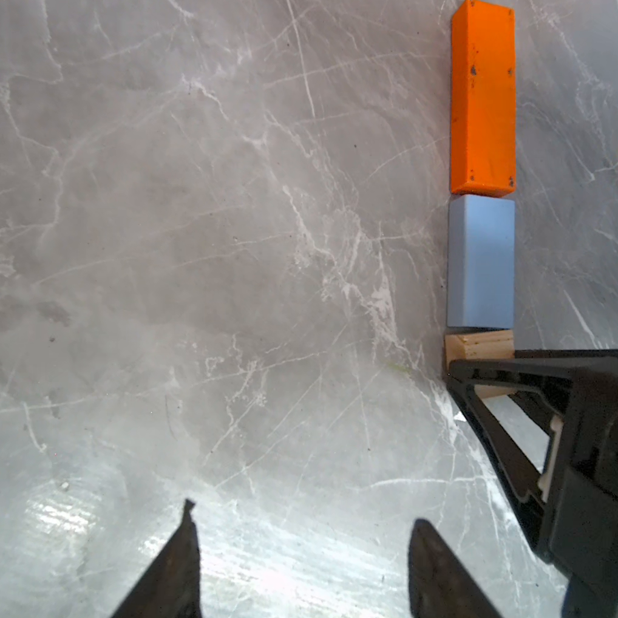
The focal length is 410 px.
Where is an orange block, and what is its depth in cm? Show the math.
Location: (484, 23)
Opposite edges: (483, 195), (484, 2)
Apparent size = √((484 − 483)² + (195 − 2)²) = 193 px
True size ≈ 9.1 cm
Depth = focal length × true size / apparent size = 410 × 9.1 / 193 = 19.3 cm
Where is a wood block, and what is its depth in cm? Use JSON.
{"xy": [488, 345], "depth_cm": 19.6}
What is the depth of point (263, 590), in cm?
17.9
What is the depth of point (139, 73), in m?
0.173
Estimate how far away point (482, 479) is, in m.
0.210
